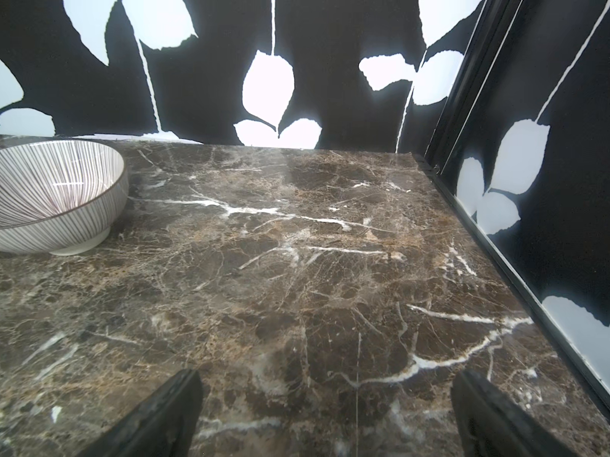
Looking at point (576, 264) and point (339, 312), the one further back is point (576, 264).
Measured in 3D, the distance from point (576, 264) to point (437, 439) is 22.6 centimetres.
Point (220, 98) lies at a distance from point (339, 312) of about 33.0 centimetres.
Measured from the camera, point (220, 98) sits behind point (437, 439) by 23.0 centimetres.
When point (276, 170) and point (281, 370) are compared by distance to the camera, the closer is point (281, 370).
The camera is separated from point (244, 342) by 18.5 centimetres.
